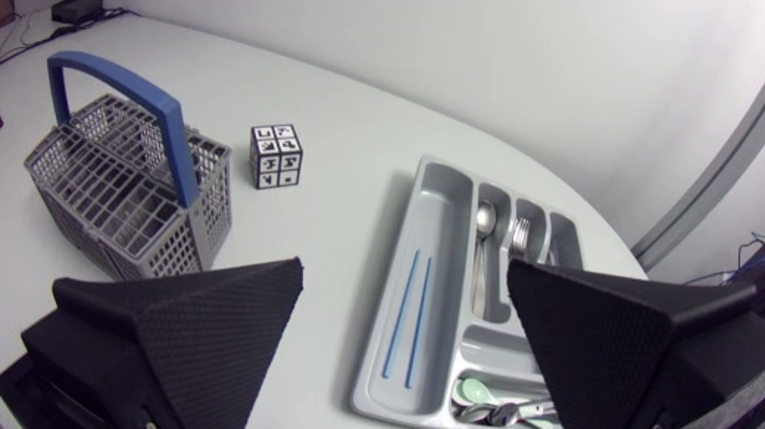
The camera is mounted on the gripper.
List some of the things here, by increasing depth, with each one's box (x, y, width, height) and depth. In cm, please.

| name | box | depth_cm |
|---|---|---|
| metal spoon | [456, 403, 40, 20] | 27.3 |
| metal spoon | [487, 400, 69, 28] | 28.4 |
| black and white cube | [250, 125, 53, 65] | 39.1 |
| metal fork | [510, 217, 21, 43] | 49.4 |
| metal spoon | [472, 200, 25, 119] | 49.5 |

